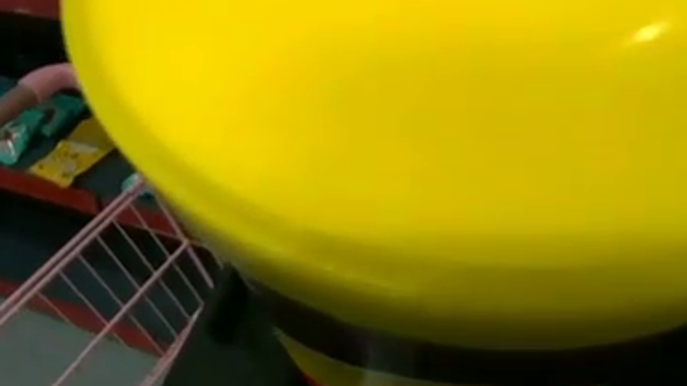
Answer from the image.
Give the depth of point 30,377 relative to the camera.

145.2 centimeters.

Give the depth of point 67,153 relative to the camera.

116.1 centimeters.

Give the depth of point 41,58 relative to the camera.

135.1 centimeters.

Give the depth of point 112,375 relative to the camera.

140.3 centimeters.

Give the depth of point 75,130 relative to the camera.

120.1 centimeters.

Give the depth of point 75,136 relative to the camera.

118.8 centimeters.

